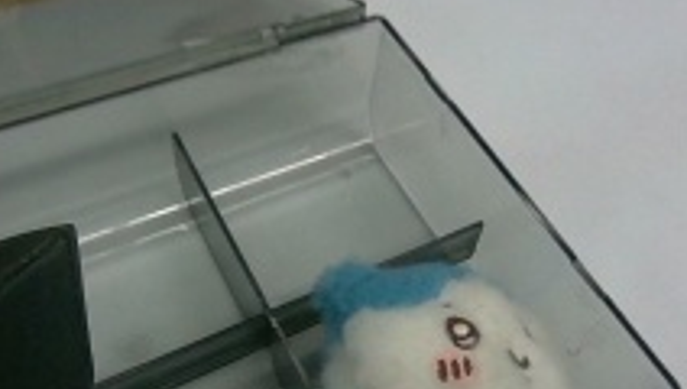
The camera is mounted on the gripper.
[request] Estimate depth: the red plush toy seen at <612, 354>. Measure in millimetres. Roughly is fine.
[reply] No red plush toy in view, so I can't say.
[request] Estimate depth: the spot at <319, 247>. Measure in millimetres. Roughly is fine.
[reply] 200 millimeters
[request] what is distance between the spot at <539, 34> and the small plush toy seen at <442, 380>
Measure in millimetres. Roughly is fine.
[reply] 175 millimeters
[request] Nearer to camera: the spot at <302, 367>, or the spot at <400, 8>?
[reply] the spot at <302, 367>
